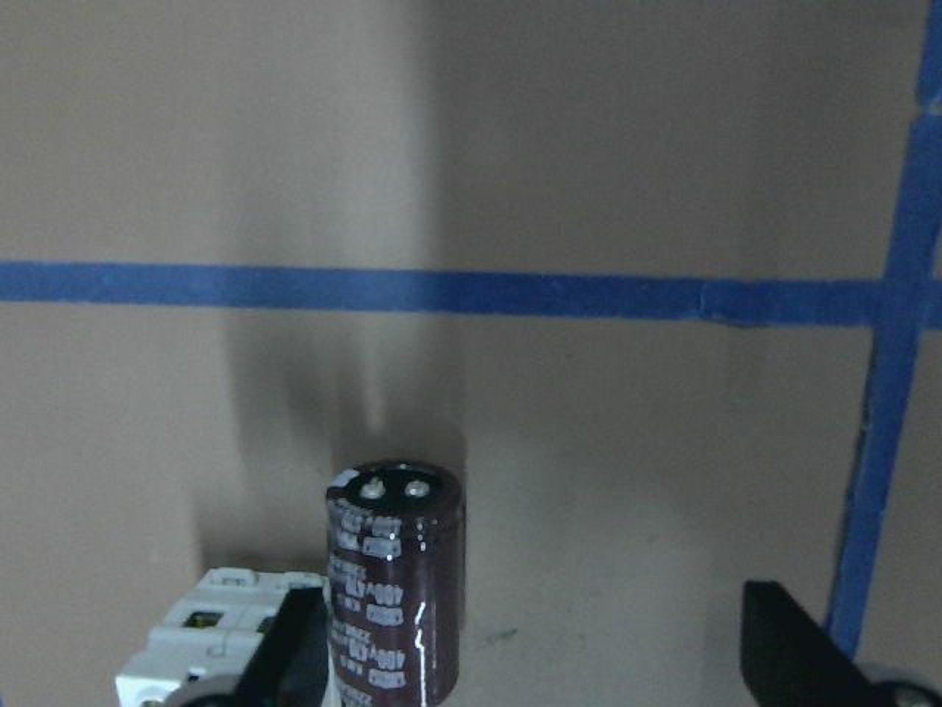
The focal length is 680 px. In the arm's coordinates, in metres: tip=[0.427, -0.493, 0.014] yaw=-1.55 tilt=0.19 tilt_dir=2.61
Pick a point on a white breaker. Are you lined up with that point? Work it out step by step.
White breaker: pixel (208, 637)
Spot straight below the gripper: (529, 550)
Error right in the image: about -0.077 m
Error up in the image: about -0.010 m
Image right, in the arm's axes = (cos(yaw), sin(yaw)) = (cos(-1.55), sin(-1.55)) = (0.021, -1.000)
Image up, in the arm's axes = (-sin(yaw), cos(yaw)) = (1.000, 0.021)
Move = error right * image right + error up * image up = -0.077 * (0.021, -1.000) + (-0.010) * (1.000, 0.021) = (-0.012, 0.077) m
Target = tip + move = (0.427, -0.493) + (-0.012, 0.077) = (0.415, -0.416) m
Distance to move = sqrt((-0.012)^2 + 0.077^2) = 0.078 m
Lined up (within 0.02 m)? 0.078 >= 0.02, so no
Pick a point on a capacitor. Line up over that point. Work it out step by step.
Capacitor: pixel (393, 511)
Spot straight below the gripper: (529, 550)
Error right in the image: about -0.032 m
Error up in the image: about 0.023 m
Image right, in the arm's axes = (cos(yaw), sin(yaw)) = (cos(-1.55), sin(-1.55)) = (0.021, -1.000)
Image up, in the arm's axes = (-sin(yaw), cos(yaw)) = (1.000, 0.021)
Move = error right * image right + error up * image up = -0.032 * (0.021, -1.000) + 0.023 * (1.000, 0.021) = (0.022, 0.032) m
Target = tip + move = (0.427, -0.493) + (0.022, 0.032) = (0.449, -0.461) m
Distance to move = sqrt(0.022^2 + 0.032^2) = 0.039 m
Lined up already (within 0.02 m)? 0.039 >= 0.02, so no
